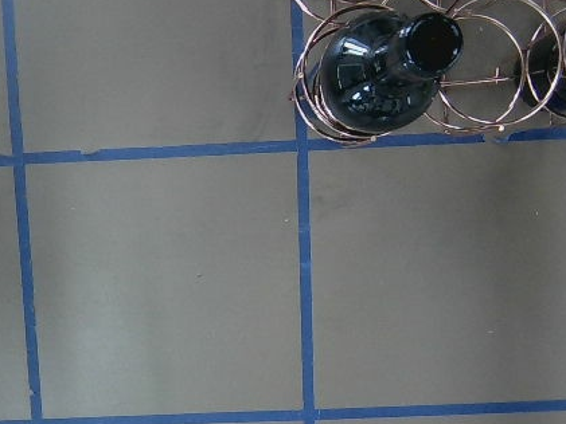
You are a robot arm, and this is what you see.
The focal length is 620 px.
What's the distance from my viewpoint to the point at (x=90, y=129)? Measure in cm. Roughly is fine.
53
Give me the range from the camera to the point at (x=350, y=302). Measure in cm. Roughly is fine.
55
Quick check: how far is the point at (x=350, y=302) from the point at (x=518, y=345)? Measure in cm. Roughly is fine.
15
